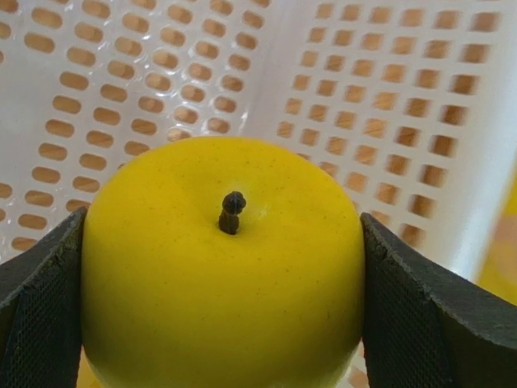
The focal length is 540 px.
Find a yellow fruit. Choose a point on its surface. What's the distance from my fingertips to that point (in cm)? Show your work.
Where the fingertips would meet: pixel (228, 226), depth ≈ 14.9 cm
Yellow fruit: pixel (221, 315), depth ≈ 11.0 cm
Ahead = object depth - fingertip depth = 11.0 - 14.9 = -3.9 cm
Right of the fingertips ≈ -0.1 cm
Down from the fingertips ≈ 1.3 cm
Total distance = √(ahead² + right² + down²) = √((-3.9)² + (-0.1)² + 1.3²) = 4.1 cm
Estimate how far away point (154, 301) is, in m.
0.111
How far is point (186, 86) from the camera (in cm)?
22.4
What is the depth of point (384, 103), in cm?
18.8
